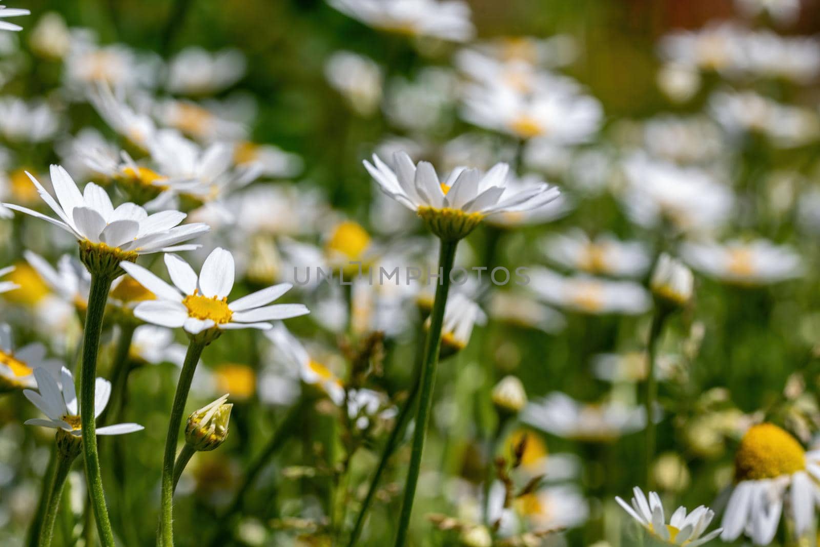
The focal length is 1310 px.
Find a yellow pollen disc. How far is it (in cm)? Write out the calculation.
Location: (767, 453)
Edges: (735, 459), (802, 448)
Apparent size = sqrt((802 - 735)^2 + (459 - 448)^2) = 68 px
Real size: about 1.4 cm
Depth = focal length * real size / apparent size = 1310 * 1.4 / 68 = 27.0 cm
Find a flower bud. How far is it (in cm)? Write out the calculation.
Location: (208, 425)
Edges: (193, 447), (227, 395)
Apparent size = sqrt((227 - 193)^2 + (447 - 395)^2) = 62 px
Real size: about 1.1 cm
Depth = focal length * real size / apparent size = 1310 * 1.1 / 62 = 23.2 cm
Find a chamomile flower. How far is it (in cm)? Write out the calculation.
Location: (454, 194)
Edges: (375, 180), (554, 198)
Apparent size = sqrt((554 - 375)^2 + (198 - 180)^2) = 180 px
Real size: about 3.4 cm
Depth = focal length * real size / apparent size = 1310 * 3.4 / 180 = 24.7 cm
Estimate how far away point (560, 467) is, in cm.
40.2
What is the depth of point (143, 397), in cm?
39.2
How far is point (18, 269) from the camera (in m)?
0.405
